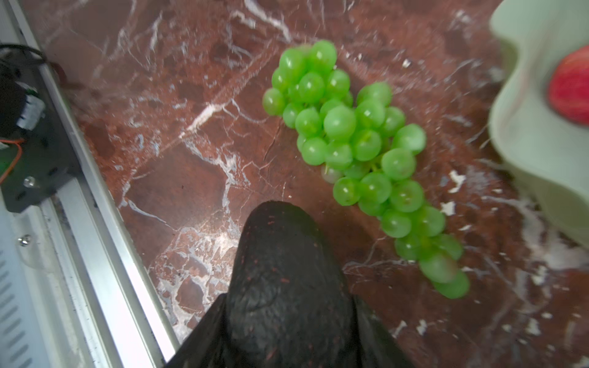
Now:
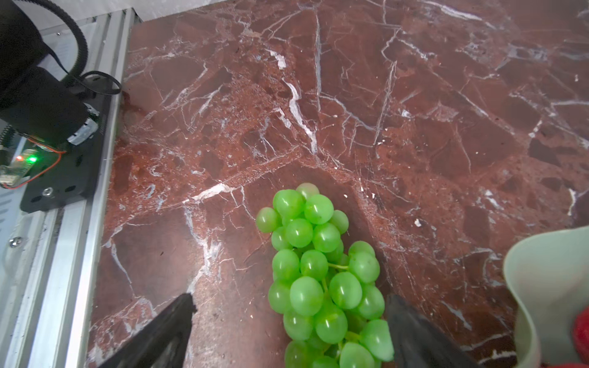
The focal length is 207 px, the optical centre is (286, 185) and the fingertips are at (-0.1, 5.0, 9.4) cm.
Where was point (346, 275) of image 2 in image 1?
[365, 102]
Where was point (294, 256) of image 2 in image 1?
[314, 111]
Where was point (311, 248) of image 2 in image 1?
[326, 100]
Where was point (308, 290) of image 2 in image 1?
[341, 115]
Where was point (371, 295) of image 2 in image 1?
[391, 112]
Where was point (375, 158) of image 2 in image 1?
[350, 22]
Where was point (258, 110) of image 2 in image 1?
[214, 22]
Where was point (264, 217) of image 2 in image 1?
[271, 98]
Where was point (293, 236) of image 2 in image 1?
[307, 91]
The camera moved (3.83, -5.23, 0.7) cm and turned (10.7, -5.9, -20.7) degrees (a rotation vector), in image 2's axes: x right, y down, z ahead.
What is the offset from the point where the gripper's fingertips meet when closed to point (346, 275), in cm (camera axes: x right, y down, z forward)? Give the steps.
In image 1: (365, 102)
Lens distortion: small, but non-square pixels can throw off triangulation
Depth ≈ 12.2 cm
Right of the camera ≈ 3.5 cm
Down from the camera ≈ 5.0 cm
Offset = (right, down, depth) - fingertips = (3.5, 5.0, 12.2) - (-0.1, 5.0, 9.4) = (3.6, 0.0, 2.8) cm
Would the fingertips close on that exact spot? no
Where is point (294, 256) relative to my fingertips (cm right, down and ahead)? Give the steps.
In image 1: (314, 111)
Lens distortion: small, but non-square pixels can throw off triangulation
Depth ≈ 13.4 cm
Right of the camera ≈ 0.5 cm
Down from the camera ≈ 4.3 cm
Offset = (right, down, depth) - fingertips = (0.5, 4.3, 13.4) - (-0.1, 5.0, 9.4) = (0.6, -0.7, 4.0) cm
Would the fingertips close on that exact spot? no
